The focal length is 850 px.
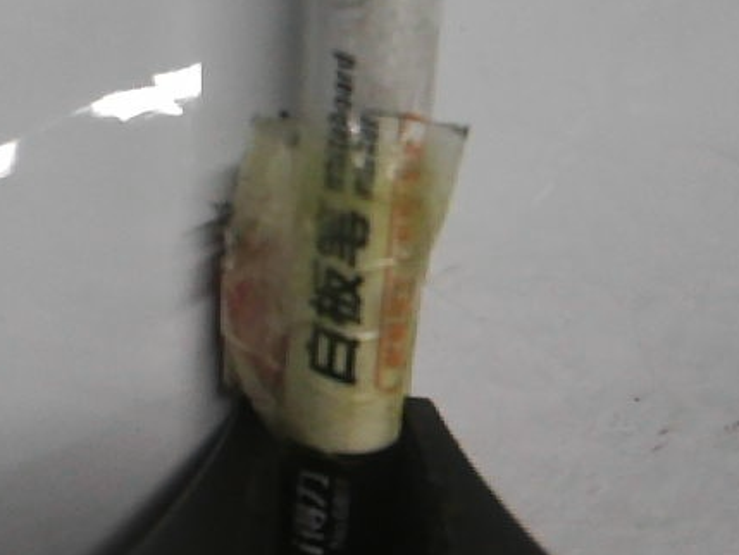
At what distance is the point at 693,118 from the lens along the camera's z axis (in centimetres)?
14.7

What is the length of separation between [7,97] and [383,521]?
66 mm

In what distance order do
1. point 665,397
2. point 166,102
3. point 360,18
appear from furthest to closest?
point 665,397
point 166,102
point 360,18

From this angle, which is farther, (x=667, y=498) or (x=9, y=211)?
(x=667, y=498)

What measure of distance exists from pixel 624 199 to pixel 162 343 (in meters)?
0.081

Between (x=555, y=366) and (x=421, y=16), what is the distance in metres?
0.078

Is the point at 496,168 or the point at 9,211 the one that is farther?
the point at 496,168

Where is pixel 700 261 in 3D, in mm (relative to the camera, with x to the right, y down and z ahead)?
(60, -3, 157)

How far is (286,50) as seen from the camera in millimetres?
110

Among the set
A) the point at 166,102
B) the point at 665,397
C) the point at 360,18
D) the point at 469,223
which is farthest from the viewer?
the point at 665,397

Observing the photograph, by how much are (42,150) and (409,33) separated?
0.047 m

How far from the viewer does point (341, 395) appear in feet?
0.309

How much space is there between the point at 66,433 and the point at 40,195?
0.101 ft

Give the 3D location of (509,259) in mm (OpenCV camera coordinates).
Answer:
(22, -3, 136)

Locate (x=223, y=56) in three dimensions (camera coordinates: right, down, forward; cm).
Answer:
(-1.9, -2.8, 10.7)

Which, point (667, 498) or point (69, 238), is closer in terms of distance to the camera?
point (69, 238)

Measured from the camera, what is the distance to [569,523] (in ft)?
0.515

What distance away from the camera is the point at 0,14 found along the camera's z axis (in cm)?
9.5

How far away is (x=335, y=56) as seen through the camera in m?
0.086

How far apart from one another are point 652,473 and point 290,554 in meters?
0.090

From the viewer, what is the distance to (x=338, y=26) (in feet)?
0.280

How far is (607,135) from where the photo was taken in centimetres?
14.0

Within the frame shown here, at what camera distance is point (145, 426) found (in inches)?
4.50
